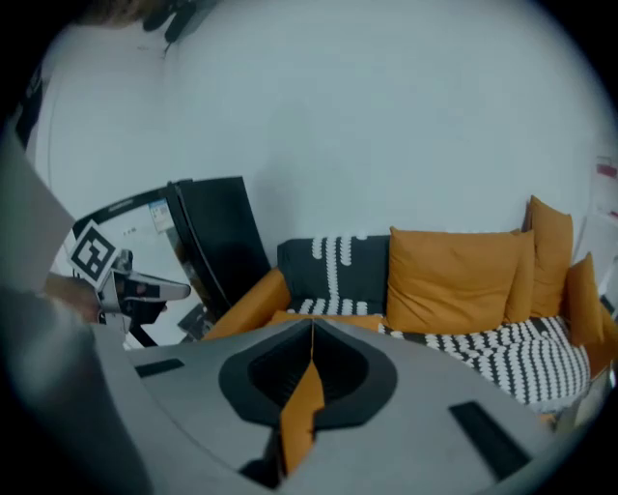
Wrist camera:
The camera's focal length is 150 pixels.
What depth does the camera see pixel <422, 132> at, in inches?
About 14.6in.
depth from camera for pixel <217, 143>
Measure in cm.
About 65.2cm.
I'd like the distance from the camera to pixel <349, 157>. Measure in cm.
About 50.9cm.
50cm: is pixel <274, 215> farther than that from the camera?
Yes.
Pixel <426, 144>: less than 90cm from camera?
Yes.
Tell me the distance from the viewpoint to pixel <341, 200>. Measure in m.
About 0.589m.
